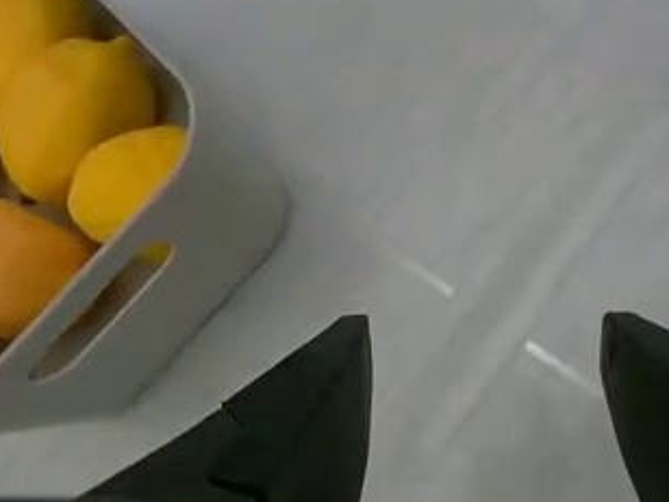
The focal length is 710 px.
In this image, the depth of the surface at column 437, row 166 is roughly 10.4 inches.
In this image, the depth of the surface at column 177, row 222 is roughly 8.8 inches.
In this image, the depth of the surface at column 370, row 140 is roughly 10.9 inches.
